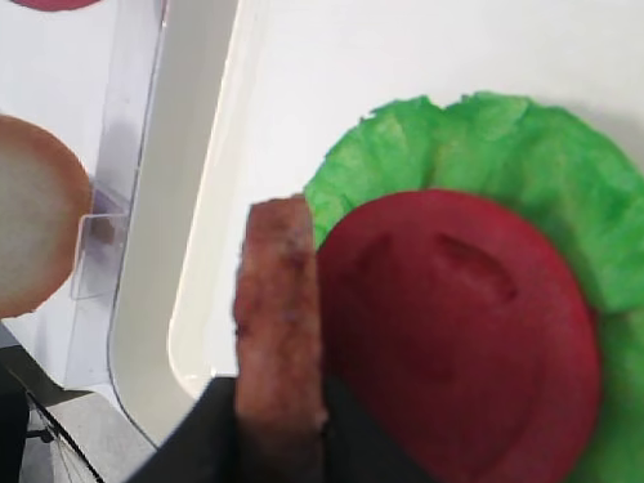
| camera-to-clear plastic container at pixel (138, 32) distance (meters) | 0.233 |
